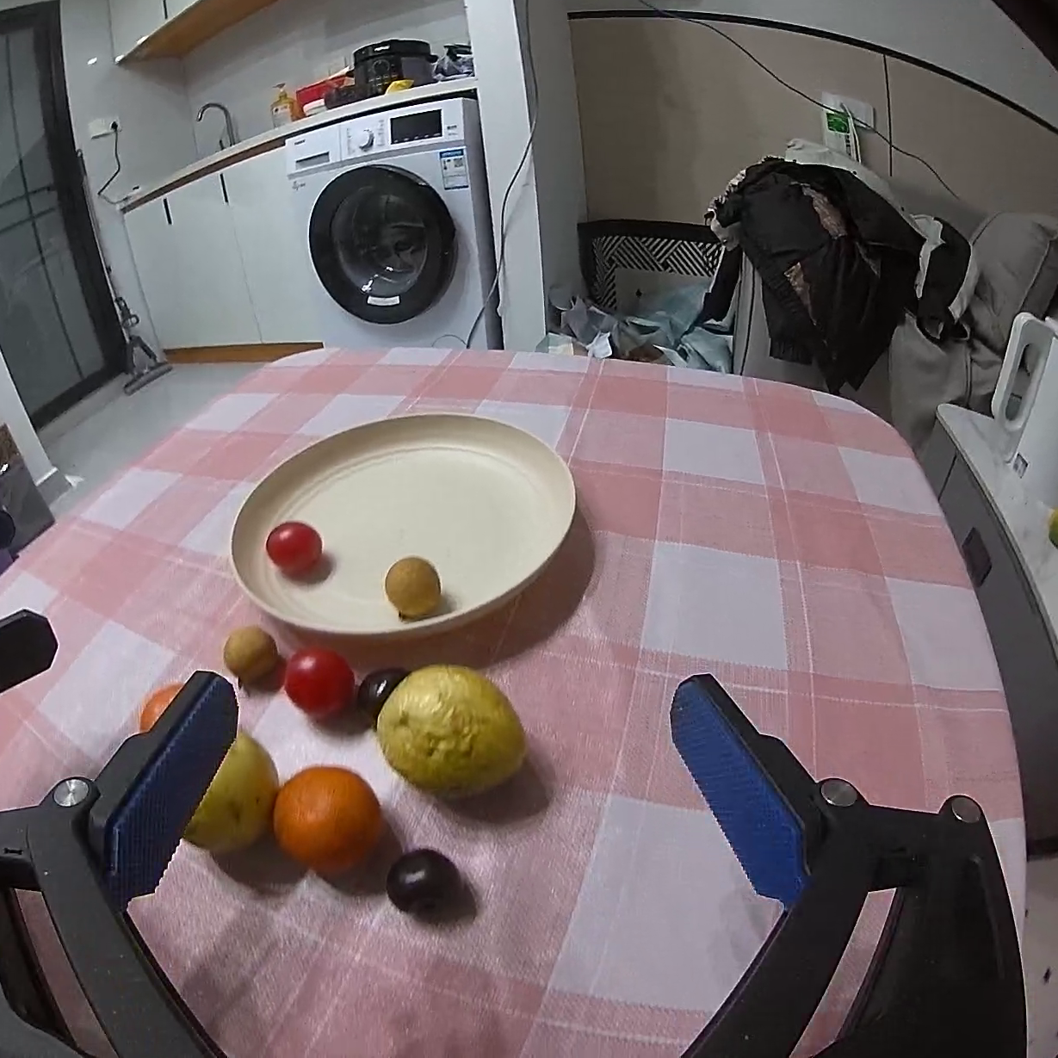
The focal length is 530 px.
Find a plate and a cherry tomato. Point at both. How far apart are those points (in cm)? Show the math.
Plate: at (474, 496), depth ≈ 32.9 cm
Cherry tomato: at (293, 547), depth ≈ 28.1 cm
Difference in the image plane ≈ 10.6 cm
Depth difference = 32.9 − 28.1 = 4.8 cm
Total distance = √(difference in the image plane² + depth difference²) = √(10.6² + 4.8²) = 11.6 cm
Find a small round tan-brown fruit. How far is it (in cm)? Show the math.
Location: (412, 582)
Edges: (390, 599), (438, 575)
Span in the image = √((438 − 390)² + (599 − 575)²) = 54 px
True span ≈ 2.6 cm
Depth = focal length × true span ÷ span in the image = 530 × 2.6 ÷ 54 = 25.5 cm
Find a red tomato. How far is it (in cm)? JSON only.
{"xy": [322, 686], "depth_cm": 20.9}
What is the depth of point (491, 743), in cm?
16.5
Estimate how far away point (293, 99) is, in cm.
154.0
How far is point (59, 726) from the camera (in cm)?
21.8
